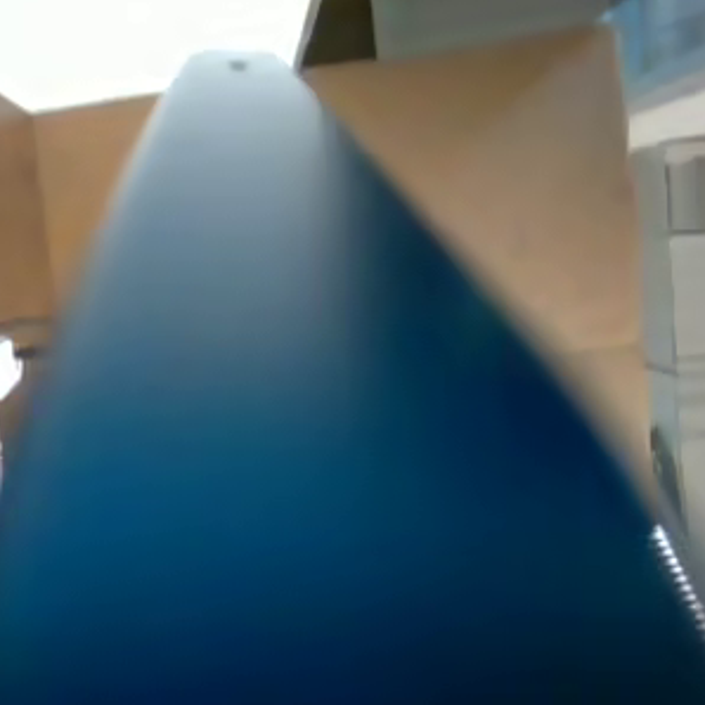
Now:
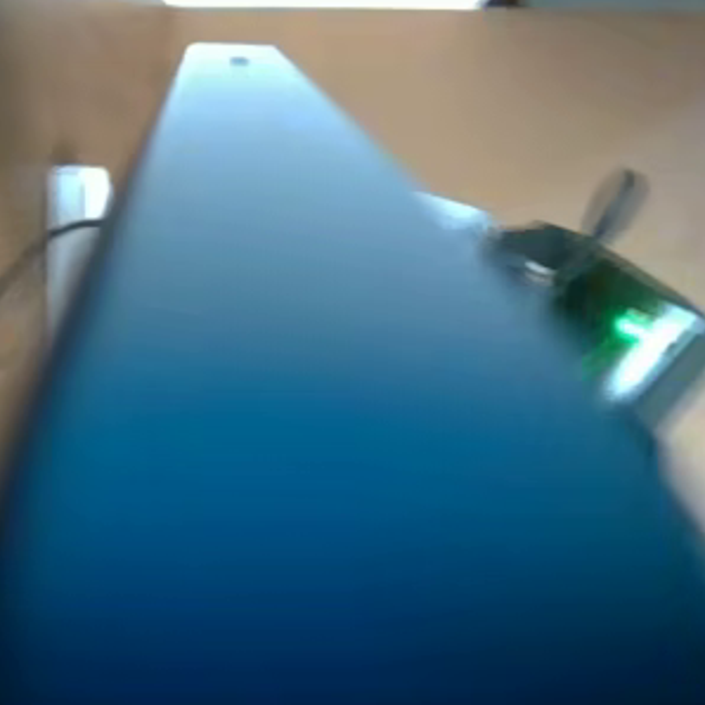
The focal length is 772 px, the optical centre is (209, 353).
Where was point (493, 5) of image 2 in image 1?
[308, 65]
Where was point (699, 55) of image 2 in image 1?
[489, 79]
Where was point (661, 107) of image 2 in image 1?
[468, 128]
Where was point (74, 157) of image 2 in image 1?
out of view
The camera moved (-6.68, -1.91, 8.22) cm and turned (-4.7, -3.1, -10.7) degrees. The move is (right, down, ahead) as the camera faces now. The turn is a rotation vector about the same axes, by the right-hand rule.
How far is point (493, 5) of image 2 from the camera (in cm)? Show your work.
Match in image 1: (308, 65)
Lens distortion: small
Without the rotation = (308, 65) rotated by (4.7, 3.1, 10.7) degrees = (415, 16)
Parallax in x = 415 - 493 = -78 px
Pixels from centre = 415 - 209 = 206 px
Depth = (focal length × move right - pixels from centre × move ahead) / parallax = (772 × (-6.68) - 206 × 8.22) / (-78) = (-5156.96 - 1693.32) / (-78) = -6850.28 / (-78) = 87.8 cm
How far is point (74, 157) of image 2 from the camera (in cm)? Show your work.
Match in image 1: out of view, so can't triangulate
Depth by eye ≈ 60.2 cm
